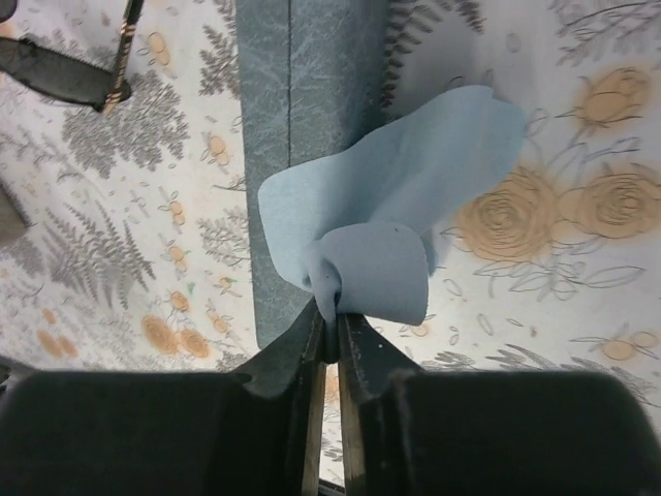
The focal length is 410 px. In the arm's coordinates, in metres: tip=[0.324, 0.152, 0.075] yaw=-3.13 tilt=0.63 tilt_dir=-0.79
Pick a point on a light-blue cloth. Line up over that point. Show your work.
Light-blue cloth: at (347, 216)
Where the gripper would land: (390, 240)
Error right in the image ~ -0.001 m
Error up in the image ~ 0.029 m
Image right, in the arm's axes = (cos(yaw), sin(yaw)) = (cos(-3.13), sin(-3.13)) = (-1.000, -0.012)
Image up, in the arm's axes = (-sin(yaw), cos(yaw)) = (0.012, -1.000)
Move = error right * image right + error up * image up = -0.001 * (-1.000, -0.012) + 0.029 * (0.012, -1.000) = (0.001, -0.029) m
New position = tip + move = (0.324, 0.152) + (0.001, -0.029) = (0.325, 0.123) m
Length of the move = sqrt(0.001**2 + (-0.029)**2) = 0.029 m
Lined up to begin with (within 0.02 m)? 0.029 >= 0.02, so no
